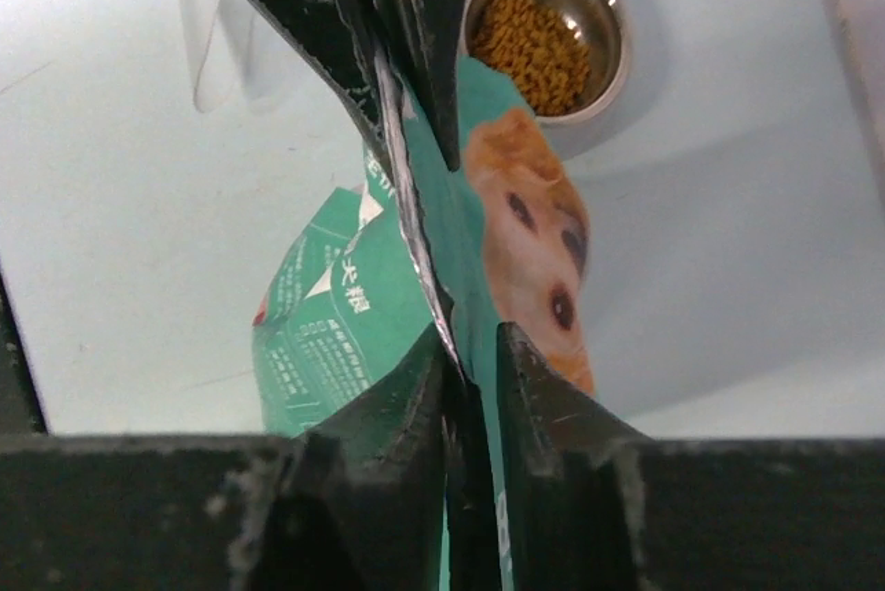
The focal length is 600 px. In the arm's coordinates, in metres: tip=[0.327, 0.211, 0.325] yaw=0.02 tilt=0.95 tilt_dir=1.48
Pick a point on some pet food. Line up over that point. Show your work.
Pet food: pixel (527, 46)
Where the gripper would land: (413, 308)
Offset right in the image ≈ 0.087 m
Offset up in the image ≈ 0.201 m
Image right, in the arm's axes = (cos(yaw), sin(yaw)) = (cos(0.02), sin(0.02)) = (1.000, 0.020)
Image up, in the arm's axes = (-sin(yaw), cos(yaw)) = (-0.020, 1.000)
Move = offset right * image right + offset up * image up = 0.087 * (1.000, 0.020) + 0.201 * (-0.020, 1.000) = (0.083, 0.203) m
Target = tip + move = (0.327, 0.211) + (0.083, 0.203) = (0.410, 0.414) m
Length of the move = sqrt(0.083^2 + 0.203^2) = 0.219 m
Lined up before moving (within 0.02 m)? 0.219 >= 0.02, so no
